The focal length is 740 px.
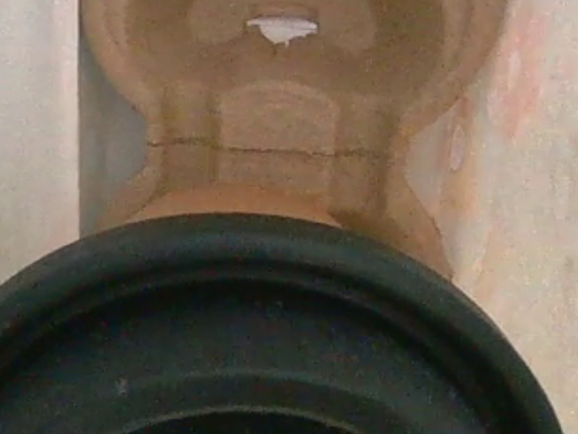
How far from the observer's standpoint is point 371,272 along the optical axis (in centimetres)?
7.6

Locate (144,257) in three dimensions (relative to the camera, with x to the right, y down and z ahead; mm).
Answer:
(-15, 4, 73)

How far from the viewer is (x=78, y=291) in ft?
0.239

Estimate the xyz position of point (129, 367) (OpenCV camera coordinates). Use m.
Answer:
(-0.015, 0.014, 0.066)

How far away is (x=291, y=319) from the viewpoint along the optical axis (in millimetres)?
73

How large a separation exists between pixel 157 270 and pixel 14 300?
0.015 m

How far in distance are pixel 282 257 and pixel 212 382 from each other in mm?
16

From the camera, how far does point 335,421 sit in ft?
0.217

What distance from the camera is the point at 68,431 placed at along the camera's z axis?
2.47 inches

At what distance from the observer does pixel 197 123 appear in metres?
0.213

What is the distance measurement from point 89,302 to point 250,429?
0.021m

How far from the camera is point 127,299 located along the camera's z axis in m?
0.074

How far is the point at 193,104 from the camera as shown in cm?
21.2
